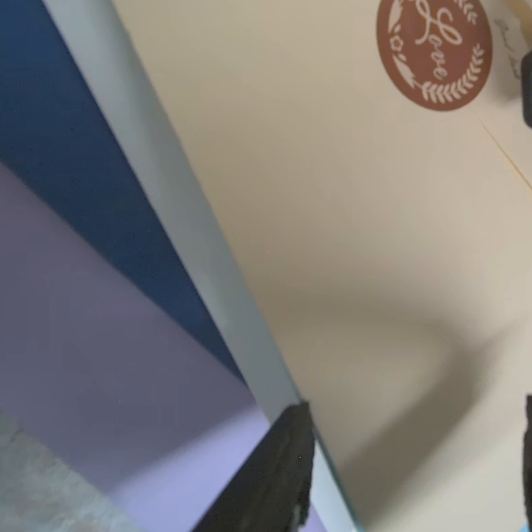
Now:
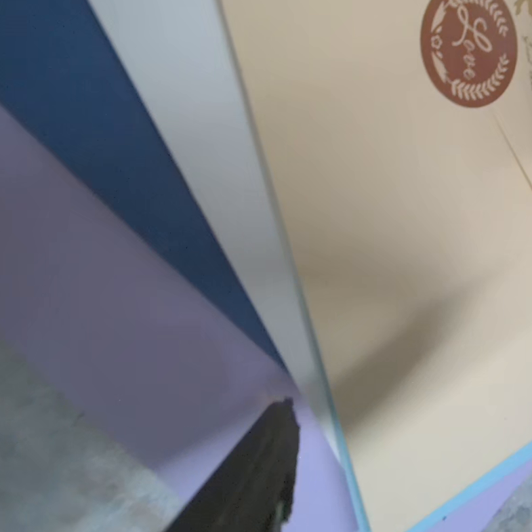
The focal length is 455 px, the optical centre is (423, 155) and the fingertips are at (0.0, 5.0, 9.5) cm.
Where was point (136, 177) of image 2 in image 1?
[84, 182]
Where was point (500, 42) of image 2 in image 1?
[470, 31]
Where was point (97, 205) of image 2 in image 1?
[41, 209]
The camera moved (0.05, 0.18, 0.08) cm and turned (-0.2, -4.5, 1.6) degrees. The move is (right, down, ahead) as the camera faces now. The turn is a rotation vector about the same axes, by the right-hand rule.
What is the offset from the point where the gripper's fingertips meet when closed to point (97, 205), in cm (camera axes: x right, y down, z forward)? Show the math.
In image 1: (41, 209)
Lens distortion: small
Corrected for the turn = (41, 209) rotated by (0.2, 4.5, -1.6) degrees = (100, 214)
Shift in y = 214 - 205 = 9 px, too small to triangulate
Estimated depth ≈ 9.3 cm
Right of the camera = (x - centre x) × depth / focal length = (97 - 423) × 9.3 / 455 = -6.7 cm
Down from the camera = (y - centre y) × depth / focal length = (205 - 155) × 9.3 / 455 = 1.0 cm
Offset = (right, down, depth) - fingertips = (-6.7, 1.0, 9.3) - (0.0, 5.0, 9.5) = (-6.7, -4.0, -0.2) cm
Is that point where the fingertips would close? no
